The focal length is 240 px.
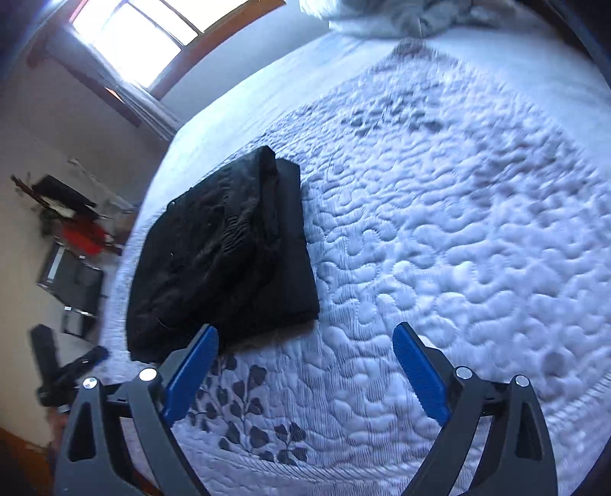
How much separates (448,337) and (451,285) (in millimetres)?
38

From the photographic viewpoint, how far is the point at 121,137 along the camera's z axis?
5.102 feet

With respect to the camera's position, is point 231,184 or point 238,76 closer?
point 231,184

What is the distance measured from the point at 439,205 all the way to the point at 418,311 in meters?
0.095

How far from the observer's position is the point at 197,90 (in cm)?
140.2

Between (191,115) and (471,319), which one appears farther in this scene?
(191,115)

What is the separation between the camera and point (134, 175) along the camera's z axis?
1971mm

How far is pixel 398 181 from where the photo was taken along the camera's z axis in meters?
0.214

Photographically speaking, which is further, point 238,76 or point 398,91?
point 238,76

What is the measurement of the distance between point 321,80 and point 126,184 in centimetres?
266.9

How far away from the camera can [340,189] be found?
9.93 inches

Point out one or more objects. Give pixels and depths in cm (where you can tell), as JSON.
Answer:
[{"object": "bright window", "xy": [130, 42]}, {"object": "bedspread", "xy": [439, 237], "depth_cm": 16.8}]

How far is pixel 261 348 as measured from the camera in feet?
0.732

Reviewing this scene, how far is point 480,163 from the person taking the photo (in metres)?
0.167

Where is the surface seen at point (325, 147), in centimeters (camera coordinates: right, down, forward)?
(2.9, -16.3, 31.5)

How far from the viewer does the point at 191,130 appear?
1.023 m

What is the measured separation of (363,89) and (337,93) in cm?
6.6

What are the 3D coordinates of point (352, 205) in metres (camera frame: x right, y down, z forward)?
(0.048, -0.055, 0.232)
